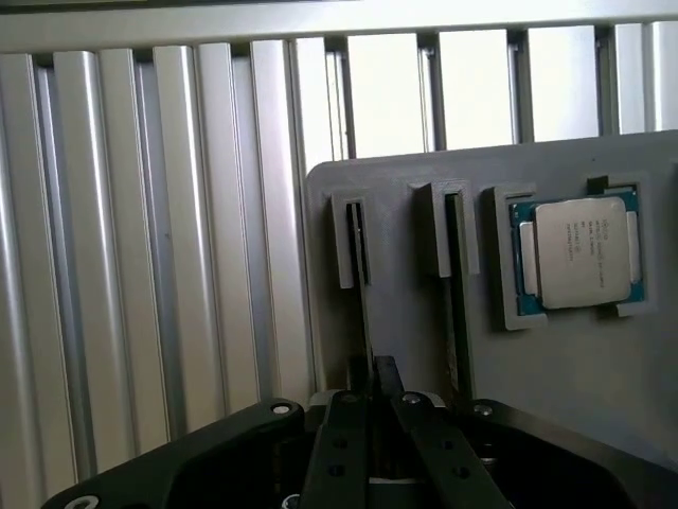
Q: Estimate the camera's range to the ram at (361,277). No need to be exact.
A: Roughly 15 cm
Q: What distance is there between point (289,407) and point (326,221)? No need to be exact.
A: Roughly 9 cm
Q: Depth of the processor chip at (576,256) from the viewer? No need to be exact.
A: Roughly 16 cm
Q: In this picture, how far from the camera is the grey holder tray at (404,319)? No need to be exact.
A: Roughly 17 cm
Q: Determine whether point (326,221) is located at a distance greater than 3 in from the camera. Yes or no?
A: Yes
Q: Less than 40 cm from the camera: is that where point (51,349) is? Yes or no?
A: Yes
